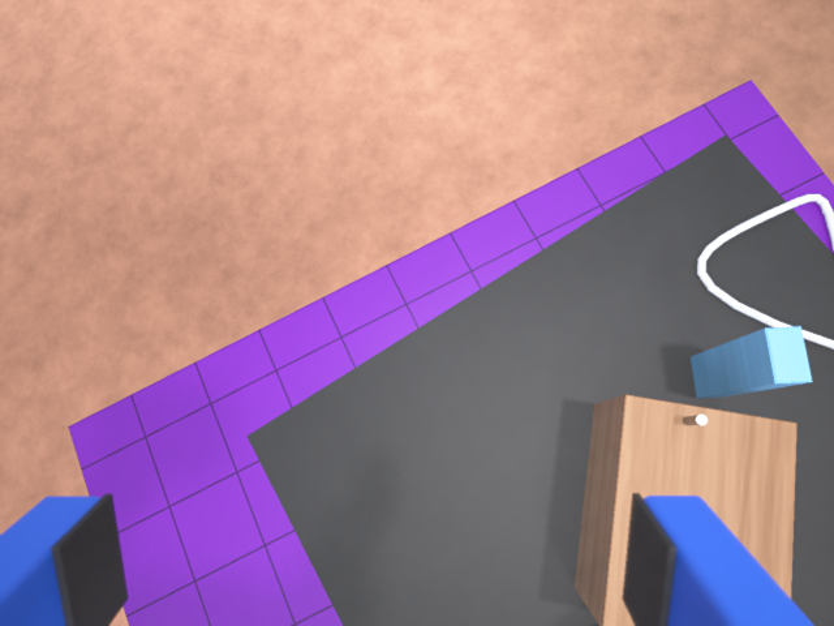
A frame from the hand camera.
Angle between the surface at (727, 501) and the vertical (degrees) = 90 degrees
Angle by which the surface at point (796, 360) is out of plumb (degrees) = 90 degrees
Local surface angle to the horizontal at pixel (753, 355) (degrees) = 90 degrees
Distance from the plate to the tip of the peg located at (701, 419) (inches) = 0.7 inches
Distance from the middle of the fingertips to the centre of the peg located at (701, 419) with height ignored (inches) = 4.9 inches
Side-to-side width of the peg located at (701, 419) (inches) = 0.2 inches
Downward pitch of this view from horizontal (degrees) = 76 degrees
